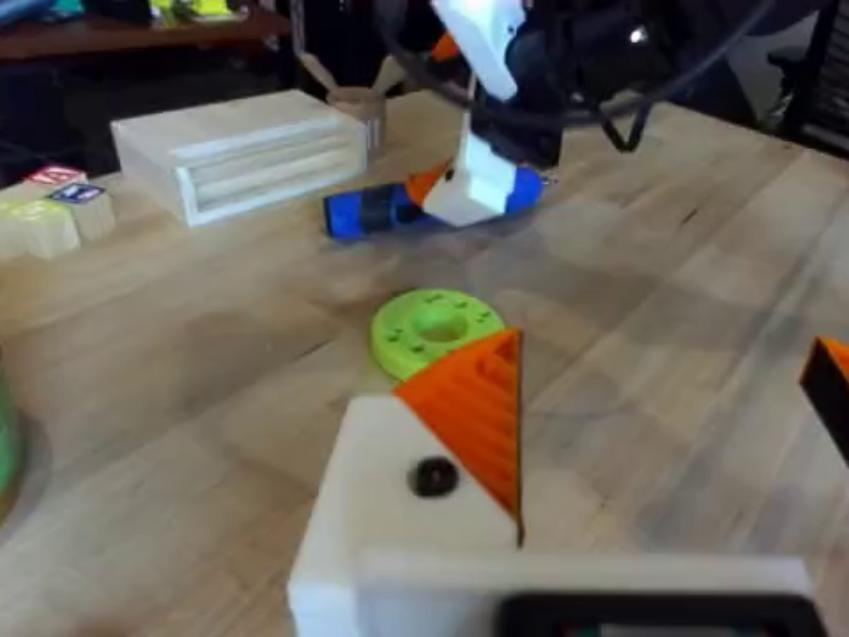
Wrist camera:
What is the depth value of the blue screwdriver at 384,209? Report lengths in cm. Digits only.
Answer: 54.5
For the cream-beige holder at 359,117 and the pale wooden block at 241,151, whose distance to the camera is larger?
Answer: cream-beige holder
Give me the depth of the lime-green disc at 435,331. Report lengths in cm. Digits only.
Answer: 45.2
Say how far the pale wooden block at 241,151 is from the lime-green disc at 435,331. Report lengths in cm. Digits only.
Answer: 27.2
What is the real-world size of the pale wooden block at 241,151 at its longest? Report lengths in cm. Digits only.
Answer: 23.8
